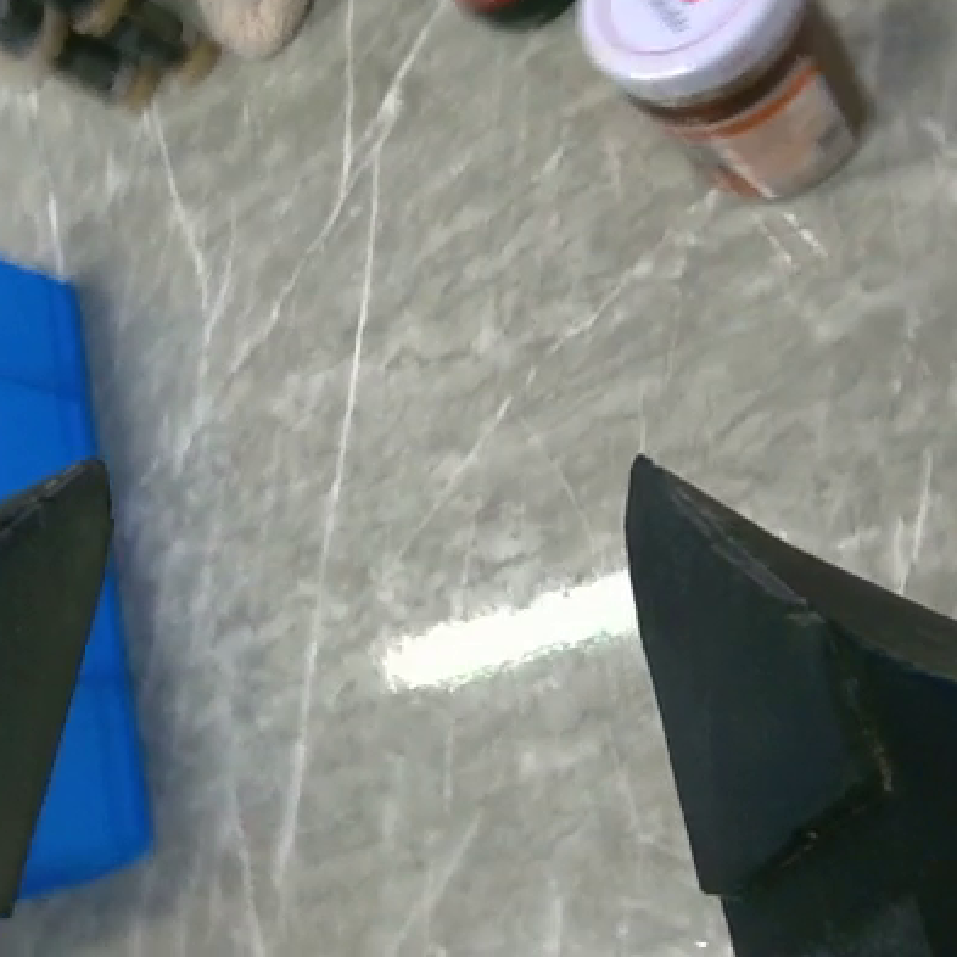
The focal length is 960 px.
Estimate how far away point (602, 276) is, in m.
0.37
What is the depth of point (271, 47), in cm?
52.8
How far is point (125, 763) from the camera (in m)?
0.45
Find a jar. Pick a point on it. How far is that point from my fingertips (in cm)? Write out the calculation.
Where the fingertips would meet: at (361, 487), depth ≈ 14.9 cm
Jar: at (700, 13), depth ≈ 26.4 cm
Forward = object depth - fingertip depth = 26.4 - 14.9 = 11.5 cm
Right of the fingertips ≈ 8.9 cm
Down from the fingertips ≈ -11.7 cm
Total distance = √(forward² + right² + down²) = √(11.5² + 8.9² + (-11.7)²) = 18.7 cm
